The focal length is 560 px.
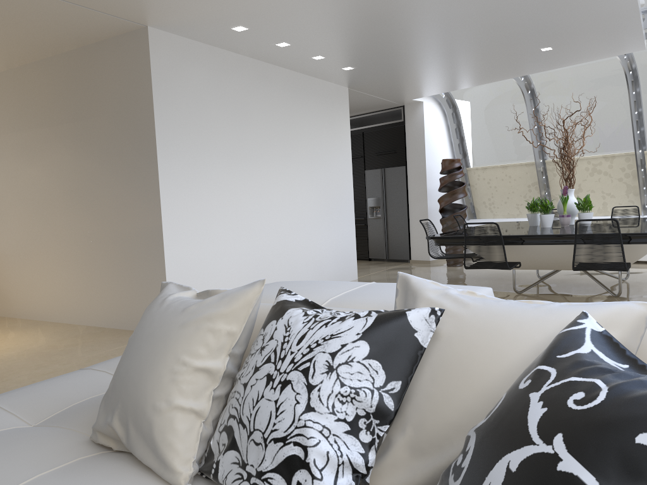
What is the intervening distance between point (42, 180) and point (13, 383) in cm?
295

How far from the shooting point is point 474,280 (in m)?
7.79

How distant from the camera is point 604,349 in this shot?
99 cm

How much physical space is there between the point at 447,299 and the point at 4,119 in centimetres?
674

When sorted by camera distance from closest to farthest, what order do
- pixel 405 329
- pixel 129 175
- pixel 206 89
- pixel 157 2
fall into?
pixel 405 329
pixel 157 2
pixel 129 175
pixel 206 89

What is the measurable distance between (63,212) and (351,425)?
5.73 m

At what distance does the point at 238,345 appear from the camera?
5.05 ft

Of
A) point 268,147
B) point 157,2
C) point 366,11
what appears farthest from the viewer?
point 268,147

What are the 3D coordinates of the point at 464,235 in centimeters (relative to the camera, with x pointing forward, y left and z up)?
(586, -147, 7)

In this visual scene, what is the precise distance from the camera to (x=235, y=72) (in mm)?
6244

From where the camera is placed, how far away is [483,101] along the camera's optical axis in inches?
397

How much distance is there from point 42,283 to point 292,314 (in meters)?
5.89

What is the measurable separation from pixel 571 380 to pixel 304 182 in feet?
21.7

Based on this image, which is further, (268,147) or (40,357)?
(268,147)

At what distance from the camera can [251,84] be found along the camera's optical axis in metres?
6.47

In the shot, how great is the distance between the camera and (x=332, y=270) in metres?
7.98

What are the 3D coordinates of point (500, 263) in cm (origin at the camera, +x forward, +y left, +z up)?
(539, -170, -20)

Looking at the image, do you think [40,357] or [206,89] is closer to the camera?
[40,357]

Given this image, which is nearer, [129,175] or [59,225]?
[129,175]

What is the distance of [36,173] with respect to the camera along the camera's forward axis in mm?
6299

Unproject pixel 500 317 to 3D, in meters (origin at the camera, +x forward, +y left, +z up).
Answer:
(1.25, -0.40, -0.17)

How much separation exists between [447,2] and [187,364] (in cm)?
454

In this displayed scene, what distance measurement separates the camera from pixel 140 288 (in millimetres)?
5546
